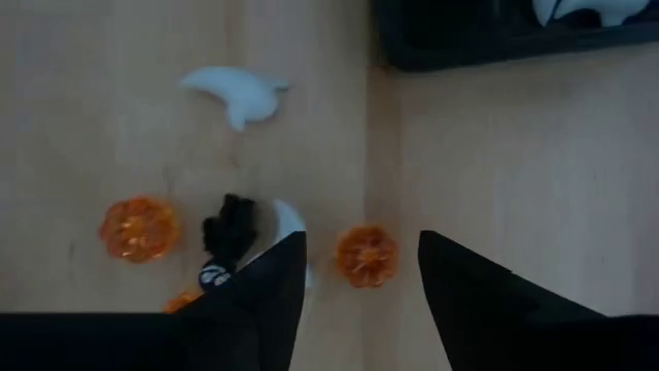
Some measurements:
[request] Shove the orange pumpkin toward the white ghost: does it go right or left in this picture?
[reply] left
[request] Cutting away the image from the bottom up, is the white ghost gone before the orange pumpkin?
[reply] no
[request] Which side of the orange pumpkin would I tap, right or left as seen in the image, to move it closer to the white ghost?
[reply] right
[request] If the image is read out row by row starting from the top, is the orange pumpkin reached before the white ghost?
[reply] no
